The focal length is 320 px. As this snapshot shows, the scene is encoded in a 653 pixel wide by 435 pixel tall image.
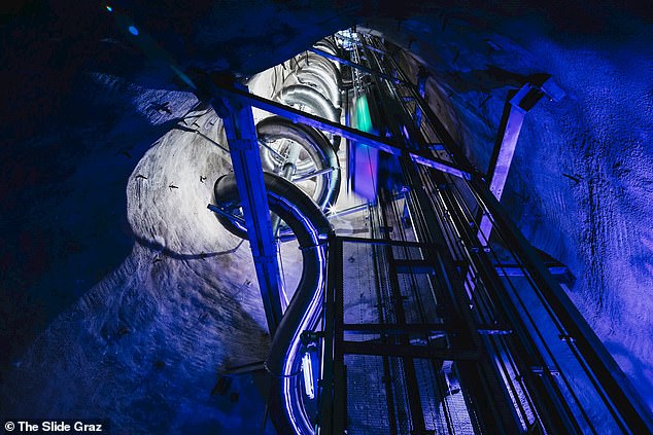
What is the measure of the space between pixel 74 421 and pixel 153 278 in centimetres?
179

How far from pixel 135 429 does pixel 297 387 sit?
1.97 m

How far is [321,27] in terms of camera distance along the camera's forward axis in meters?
3.29

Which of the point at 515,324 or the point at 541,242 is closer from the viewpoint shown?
the point at 515,324

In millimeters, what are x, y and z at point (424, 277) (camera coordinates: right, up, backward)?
(1882, -1143, -6047)

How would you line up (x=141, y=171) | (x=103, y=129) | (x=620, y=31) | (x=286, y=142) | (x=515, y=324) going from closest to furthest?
1. (x=620, y=31)
2. (x=515, y=324)
3. (x=103, y=129)
4. (x=141, y=171)
5. (x=286, y=142)

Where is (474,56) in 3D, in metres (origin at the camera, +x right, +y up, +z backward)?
(1.50, 1.64, -3.21)

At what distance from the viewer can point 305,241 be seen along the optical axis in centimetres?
488

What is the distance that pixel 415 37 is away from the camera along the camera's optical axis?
152 inches

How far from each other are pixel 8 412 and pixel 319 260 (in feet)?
11.9

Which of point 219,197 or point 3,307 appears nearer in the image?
point 3,307

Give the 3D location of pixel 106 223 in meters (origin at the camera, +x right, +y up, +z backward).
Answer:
(-2.71, -0.08, -3.89)

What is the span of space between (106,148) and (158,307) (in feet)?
7.97

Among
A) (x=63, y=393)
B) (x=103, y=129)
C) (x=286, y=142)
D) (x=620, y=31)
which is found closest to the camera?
(x=620, y=31)

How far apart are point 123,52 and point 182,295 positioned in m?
3.61

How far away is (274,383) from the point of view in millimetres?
4250

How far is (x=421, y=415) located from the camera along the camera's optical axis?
1875 mm

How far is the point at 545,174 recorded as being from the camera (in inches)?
123

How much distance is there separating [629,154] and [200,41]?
340 cm

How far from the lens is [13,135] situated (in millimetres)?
2324

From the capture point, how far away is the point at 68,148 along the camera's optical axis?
8.96 ft

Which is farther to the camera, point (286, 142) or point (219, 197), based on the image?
point (286, 142)

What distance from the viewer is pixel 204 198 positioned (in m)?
6.28
